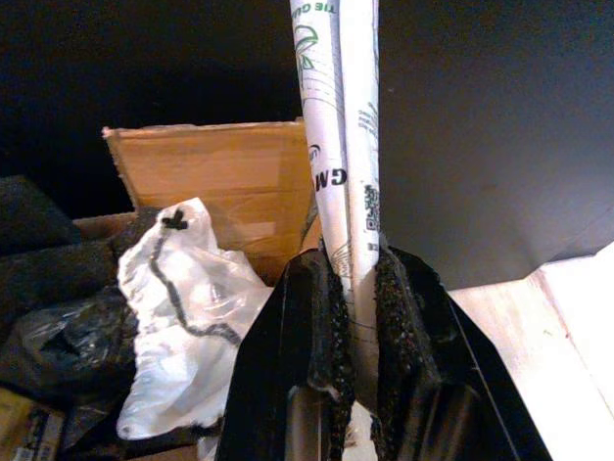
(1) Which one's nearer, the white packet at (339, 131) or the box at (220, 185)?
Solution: white packet
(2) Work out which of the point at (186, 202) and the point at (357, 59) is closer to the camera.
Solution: point at (357, 59)
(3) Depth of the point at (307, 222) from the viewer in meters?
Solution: 0.388
